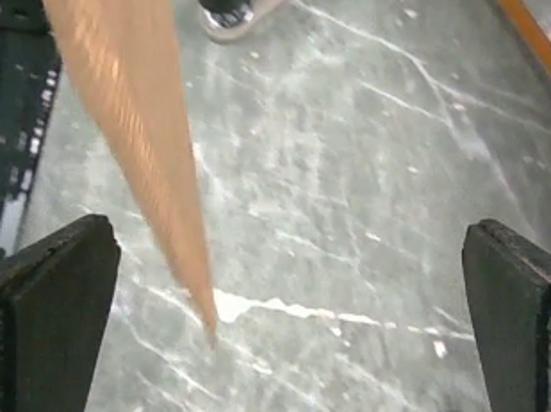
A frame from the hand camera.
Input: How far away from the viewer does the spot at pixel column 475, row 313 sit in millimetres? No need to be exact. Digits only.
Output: 139
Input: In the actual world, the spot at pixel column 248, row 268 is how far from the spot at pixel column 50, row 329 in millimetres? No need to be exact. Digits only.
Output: 305
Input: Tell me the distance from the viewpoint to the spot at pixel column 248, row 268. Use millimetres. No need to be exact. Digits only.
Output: 420
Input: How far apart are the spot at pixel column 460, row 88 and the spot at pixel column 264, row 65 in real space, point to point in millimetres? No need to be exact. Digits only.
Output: 123
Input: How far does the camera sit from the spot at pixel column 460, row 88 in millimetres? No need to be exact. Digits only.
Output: 426
